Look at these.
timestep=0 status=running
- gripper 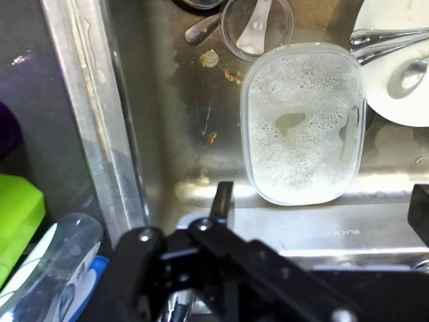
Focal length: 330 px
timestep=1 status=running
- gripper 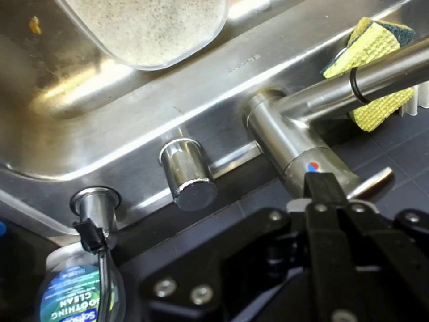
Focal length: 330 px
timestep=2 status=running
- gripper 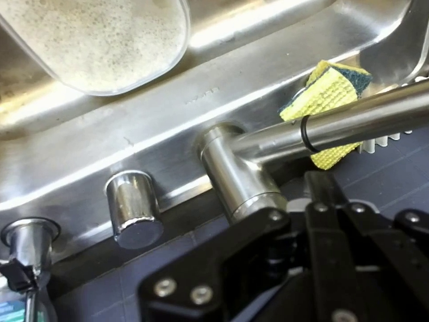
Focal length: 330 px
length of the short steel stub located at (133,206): 7.7 cm
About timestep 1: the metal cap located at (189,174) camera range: 30.6 cm
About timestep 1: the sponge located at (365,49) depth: 30.5 cm
